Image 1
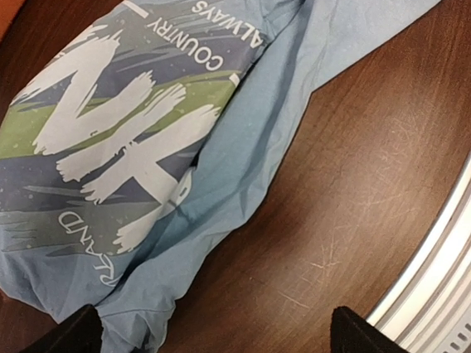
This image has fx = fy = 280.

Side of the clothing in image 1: left.
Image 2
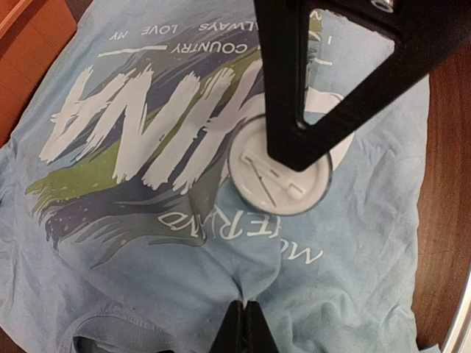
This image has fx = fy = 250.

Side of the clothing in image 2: left.
